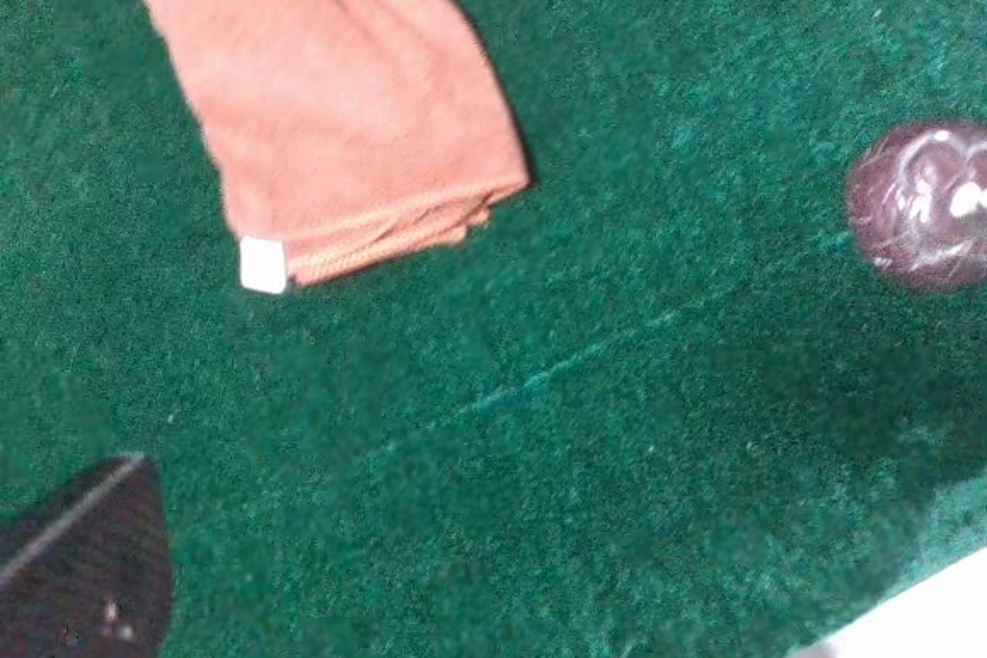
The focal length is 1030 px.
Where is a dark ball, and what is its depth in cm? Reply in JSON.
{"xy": [938, 202], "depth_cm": 35.8}
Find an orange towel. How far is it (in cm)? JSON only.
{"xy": [309, 79], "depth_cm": 36.9}
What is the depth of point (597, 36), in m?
0.388
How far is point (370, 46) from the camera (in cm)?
37.4
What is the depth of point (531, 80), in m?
0.387
